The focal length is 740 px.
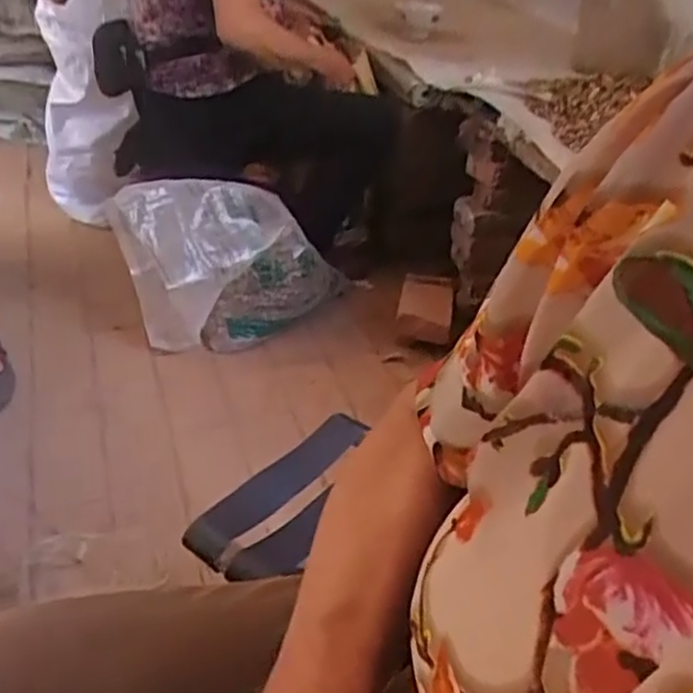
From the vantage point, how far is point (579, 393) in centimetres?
24.0

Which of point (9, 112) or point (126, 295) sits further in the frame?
point (9, 112)

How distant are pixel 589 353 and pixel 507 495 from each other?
0.055 m

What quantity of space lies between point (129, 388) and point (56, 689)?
1.068 m

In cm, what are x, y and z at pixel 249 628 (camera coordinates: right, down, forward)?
(-5.3, 15.5, 40.3)

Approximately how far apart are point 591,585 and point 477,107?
1448 millimetres

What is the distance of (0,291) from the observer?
5.267 feet

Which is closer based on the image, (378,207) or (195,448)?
(195,448)

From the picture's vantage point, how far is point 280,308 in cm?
156.8

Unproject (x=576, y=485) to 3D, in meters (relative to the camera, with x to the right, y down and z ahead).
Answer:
(0.071, 0.043, 0.226)

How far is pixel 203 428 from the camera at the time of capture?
138.5 centimetres

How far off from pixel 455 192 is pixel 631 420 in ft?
6.110

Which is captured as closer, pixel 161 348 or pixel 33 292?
pixel 161 348

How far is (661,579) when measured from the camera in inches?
7.58

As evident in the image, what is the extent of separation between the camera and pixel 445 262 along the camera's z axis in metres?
2.124

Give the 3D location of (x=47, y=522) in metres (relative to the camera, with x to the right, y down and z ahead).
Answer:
(-0.472, 0.279, 1.161)

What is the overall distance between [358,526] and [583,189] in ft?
0.590

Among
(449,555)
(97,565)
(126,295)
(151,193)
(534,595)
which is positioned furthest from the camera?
(126,295)

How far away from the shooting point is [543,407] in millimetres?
247

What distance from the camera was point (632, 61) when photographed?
1.793m

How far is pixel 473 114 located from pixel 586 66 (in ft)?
1.596

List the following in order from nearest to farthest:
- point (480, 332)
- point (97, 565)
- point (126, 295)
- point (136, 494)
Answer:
1. point (480, 332)
2. point (97, 565)
3. point (136, 494)
4. point (126, 295)

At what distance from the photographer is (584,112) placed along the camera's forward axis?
150.2 cm
